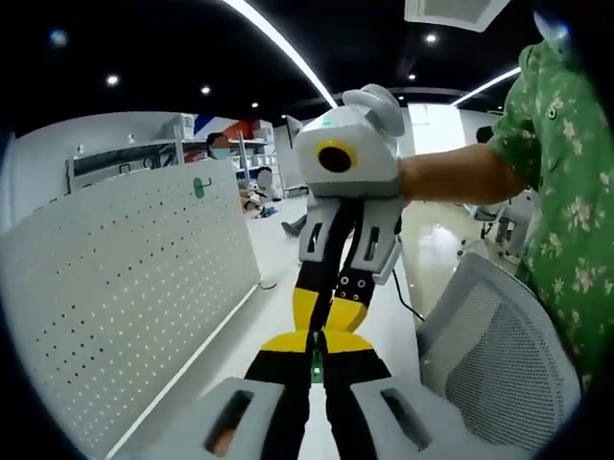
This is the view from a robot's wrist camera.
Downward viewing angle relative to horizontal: 18°
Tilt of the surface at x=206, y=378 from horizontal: 0°
